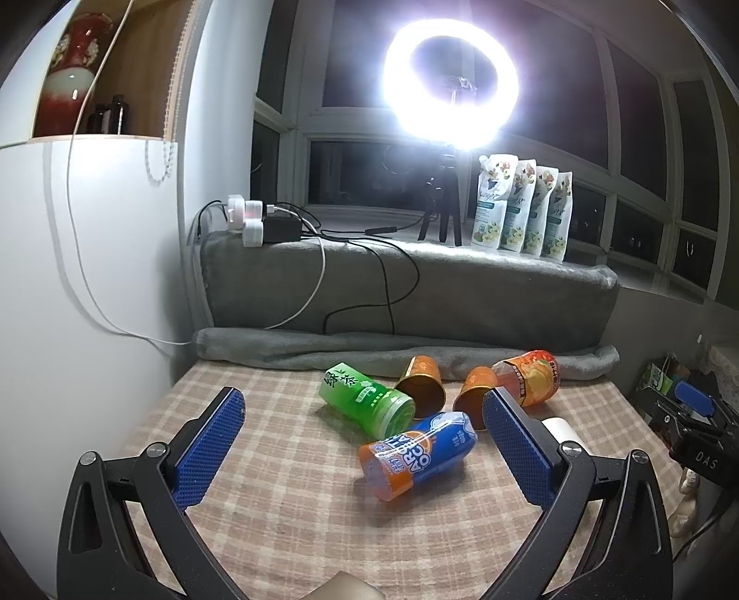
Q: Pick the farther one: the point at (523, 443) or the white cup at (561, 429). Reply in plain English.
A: Of the point at (523, 443) and the white cup at (561, 429), the one with the larger depth is the white cup at (561, 429).
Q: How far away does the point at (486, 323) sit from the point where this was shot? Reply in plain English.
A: The image puts the point at (486, 323) at a depth of 46.7 centimeters.
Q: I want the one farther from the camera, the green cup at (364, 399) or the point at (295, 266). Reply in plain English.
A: From the camera's viewpoint, the farther of the green cup at (364, 399) and the point at (295, 266) is the point at (295, 266).
